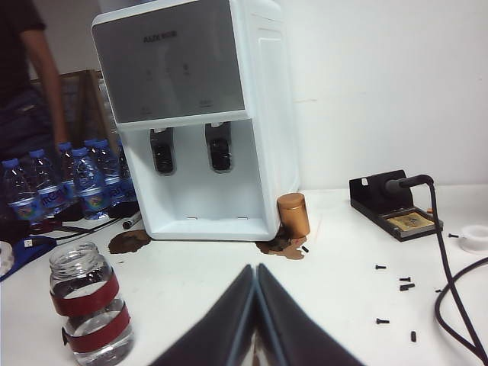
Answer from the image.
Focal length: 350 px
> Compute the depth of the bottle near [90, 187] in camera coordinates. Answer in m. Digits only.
0.787
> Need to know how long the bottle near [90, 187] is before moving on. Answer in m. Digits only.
0.164
